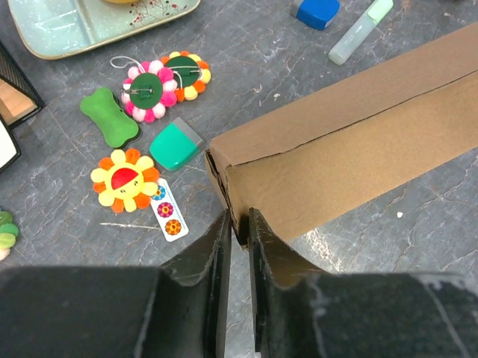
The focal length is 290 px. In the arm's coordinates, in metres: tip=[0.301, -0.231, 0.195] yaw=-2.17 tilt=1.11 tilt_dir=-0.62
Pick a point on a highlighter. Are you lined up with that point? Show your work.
Highlighter: at (347, 45)
Going straight down, the gripper lands at: (238, 234)
Error right in the image ≈ 0.138 m
Error up in the image ≈ 0.231 m
Image right, in the arm's axes = (cos(yaw), sin(yaw)) = (cos(-2.17), sin(-2.17)) = (-0.564, -0.826)
Image up, in the arm's axes = (-sin(yaw), cos(yaw)) = (0.826, -0.564)
Move = error right * image right + error up * image up = 0.138 * (-0.564, -0.826) + 0.231 * (0.826, -0.564) = (0.113, -0.244) m
New position = tip + move = (0.301, -0.231) + (0.113, -0.244) = (0.414, -0.475) m
Distance to move = sqrt(0.113^2 + (-0.244)^2) = 0.269 m
Lined up (within 0.02 m)? 0.269 >= 0.02, so no
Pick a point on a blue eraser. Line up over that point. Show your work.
Blue eraser: at (316, 14)
Going straight down, the gripper lands at: (238, 234)
Error right in the image ≈ 0.098 m
Error up in the image ≈ 0.269 m
Image right, in the arm's axes = (cos(yaw), sin(yaw)) = (cos(-2.17), sin(-2.17)) = (-0.564, -0.826)
Image up, in the arm's axes = (-sin(yaw), cos(yaw)) = (0.826, -0.564)
Move = error right * image right + error up * image up = 0.098 * (-0.564, -0.826) + 0.269 * (0.826, -0.564) = (0.167, -0.233) m
New position = tip + move = (0.301, -0.231) + (0.167, -0.233) = (0.468, -0.464) m
Distance to move = sqrt(0.167^2 + (-0.233)^2) = 0.287 m
Lined up before the move (within 0.02 m)? 0.287 >= 0.02, so no
